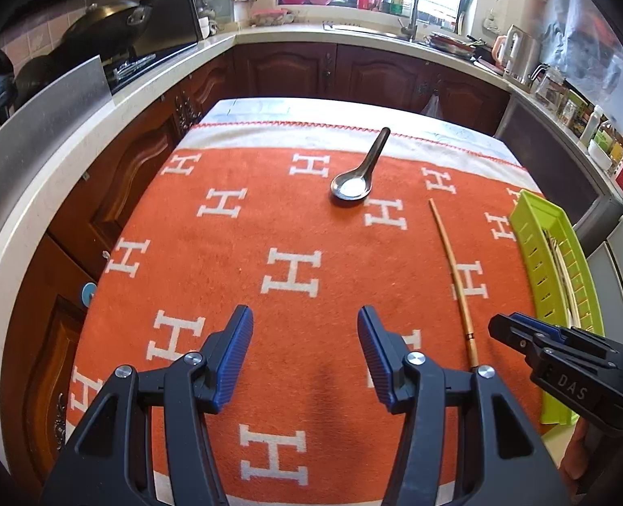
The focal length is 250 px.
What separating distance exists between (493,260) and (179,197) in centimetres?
36.6

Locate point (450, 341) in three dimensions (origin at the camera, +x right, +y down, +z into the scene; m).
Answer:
(0.118, 0.076, 0.178)

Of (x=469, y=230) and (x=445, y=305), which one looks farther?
(x=469, y=230)

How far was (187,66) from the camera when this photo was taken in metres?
0.370

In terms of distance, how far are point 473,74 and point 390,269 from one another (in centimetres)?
95.9

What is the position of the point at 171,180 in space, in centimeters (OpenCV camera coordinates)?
(-17.6, -8.9, 26.7)

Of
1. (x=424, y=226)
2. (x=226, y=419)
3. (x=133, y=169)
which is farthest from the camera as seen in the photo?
(x=133, y=169)

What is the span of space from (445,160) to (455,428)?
34.8 cm

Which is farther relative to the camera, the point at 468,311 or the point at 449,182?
the point at 449,182

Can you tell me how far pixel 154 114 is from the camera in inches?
13.19

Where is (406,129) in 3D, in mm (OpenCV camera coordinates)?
(167, -213, 374)

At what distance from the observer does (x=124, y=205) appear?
1.038 ft

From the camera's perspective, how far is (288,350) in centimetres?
17.3

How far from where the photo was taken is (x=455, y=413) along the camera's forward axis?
144mm

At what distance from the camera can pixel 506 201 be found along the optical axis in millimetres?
288

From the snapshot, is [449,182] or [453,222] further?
[449,182]

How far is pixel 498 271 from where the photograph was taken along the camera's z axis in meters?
0.219

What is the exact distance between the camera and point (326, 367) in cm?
16.7

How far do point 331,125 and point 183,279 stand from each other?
30.4 centimetres

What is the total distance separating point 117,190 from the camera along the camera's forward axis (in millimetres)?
292

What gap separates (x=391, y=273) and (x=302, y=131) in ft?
0.809

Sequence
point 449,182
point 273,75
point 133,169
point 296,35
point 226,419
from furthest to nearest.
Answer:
point 273,75
point 296,35
point 133,169
point 449,182
point 226,419

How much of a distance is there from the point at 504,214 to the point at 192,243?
394 millimetres
